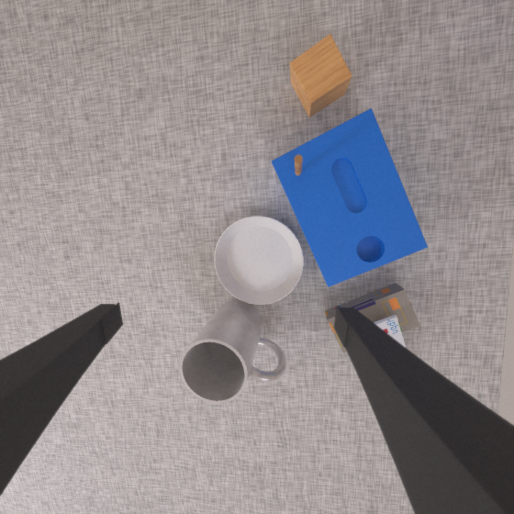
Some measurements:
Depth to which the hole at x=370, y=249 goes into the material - 11 mm
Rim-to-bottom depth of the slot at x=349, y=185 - 4 mm
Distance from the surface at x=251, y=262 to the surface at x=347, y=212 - 136 mm
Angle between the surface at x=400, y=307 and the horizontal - 0 degrees
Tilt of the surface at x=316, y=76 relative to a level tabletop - 0 degrees
